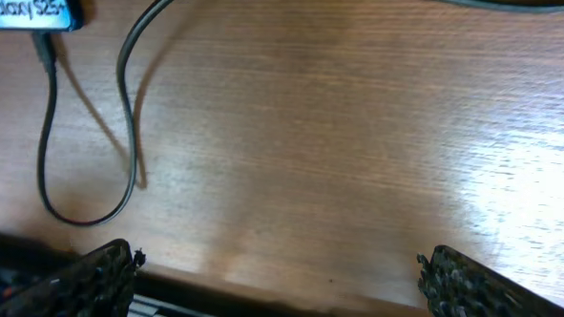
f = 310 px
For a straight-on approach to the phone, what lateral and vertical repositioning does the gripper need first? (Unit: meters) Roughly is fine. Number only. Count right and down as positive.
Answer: -0.15, -0.07
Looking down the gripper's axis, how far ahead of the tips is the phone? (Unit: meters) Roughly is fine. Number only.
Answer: 0.13
